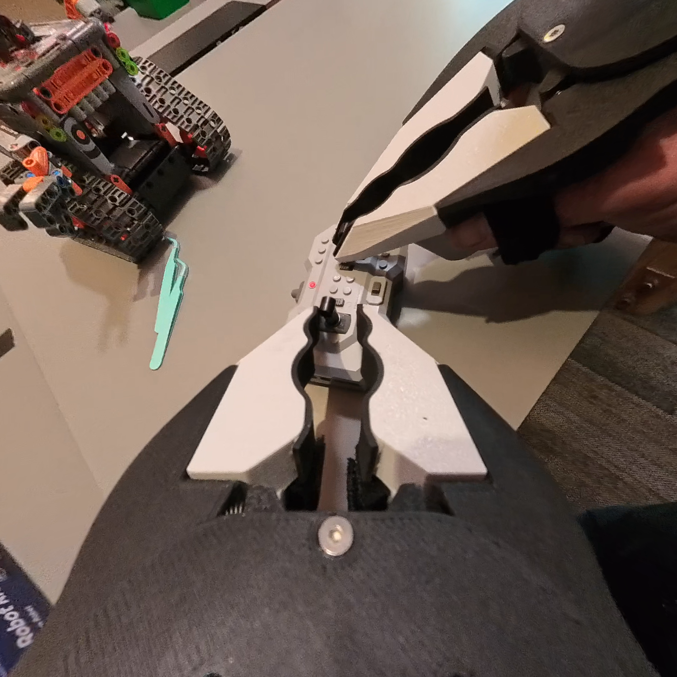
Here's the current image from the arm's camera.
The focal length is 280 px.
### The point at 35,42 farther than the point at 567,107 by? Use mm.
105

### The point at 676,442 farther than the point at 438,378 by? Use mm.
803

### The point at 23,372 farther than the point at 423,337 by? Use mm.
234

### The point at 423,337 to the point at 23,372, how far? Use mm.
567

### What is the direct line distance between the point at 507,383 and the point at 676,442? Use mm.
1250

### If I'm looking through this camera, how far away is the point at 507,383? Use mm.
160

